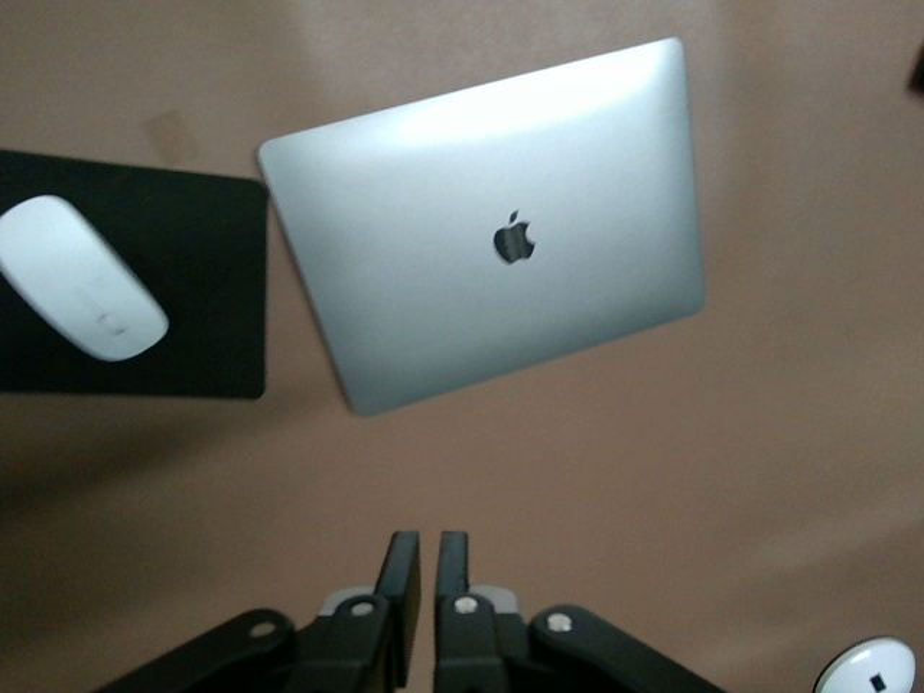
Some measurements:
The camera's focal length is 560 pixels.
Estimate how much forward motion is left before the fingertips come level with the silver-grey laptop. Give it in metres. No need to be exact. 0.26 m.
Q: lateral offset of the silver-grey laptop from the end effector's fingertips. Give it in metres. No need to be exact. 0.03 m right.
